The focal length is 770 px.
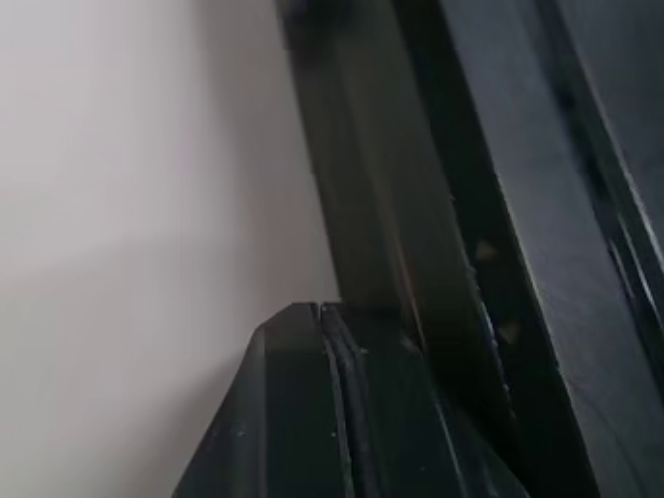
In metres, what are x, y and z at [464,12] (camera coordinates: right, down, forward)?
(0.016, -0.029, 0.095)

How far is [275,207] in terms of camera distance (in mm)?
111

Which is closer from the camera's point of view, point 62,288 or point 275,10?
point 62,288

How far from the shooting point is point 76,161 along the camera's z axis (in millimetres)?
101

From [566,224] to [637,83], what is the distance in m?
0.029

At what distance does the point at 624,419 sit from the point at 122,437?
0.054m

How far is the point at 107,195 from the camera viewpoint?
101 millimetres

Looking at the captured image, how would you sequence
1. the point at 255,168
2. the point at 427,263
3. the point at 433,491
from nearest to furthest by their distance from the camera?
1. the point at 433,491
2. the point at 427,263
3. the point at 255,168

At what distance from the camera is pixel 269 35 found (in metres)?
0.127

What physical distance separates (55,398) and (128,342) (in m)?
0.011

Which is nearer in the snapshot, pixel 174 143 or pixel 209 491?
pixel 209 491

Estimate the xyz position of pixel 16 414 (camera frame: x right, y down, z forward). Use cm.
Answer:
(-3.6, 1.9, 8.4)

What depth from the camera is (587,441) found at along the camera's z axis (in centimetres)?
7.1

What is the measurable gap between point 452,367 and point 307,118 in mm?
50

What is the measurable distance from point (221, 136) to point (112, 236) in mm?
25

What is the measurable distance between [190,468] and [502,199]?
41 millimetres

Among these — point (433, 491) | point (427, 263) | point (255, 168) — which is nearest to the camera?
point (433, 491)

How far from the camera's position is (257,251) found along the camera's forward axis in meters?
0.107

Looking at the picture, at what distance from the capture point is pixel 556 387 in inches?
2.86

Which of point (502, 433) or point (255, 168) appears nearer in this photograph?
point (502, 433)

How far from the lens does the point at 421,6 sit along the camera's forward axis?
95mm

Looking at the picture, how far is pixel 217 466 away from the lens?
6.4cm

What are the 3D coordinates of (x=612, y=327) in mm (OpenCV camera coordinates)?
(27, 8, 78)
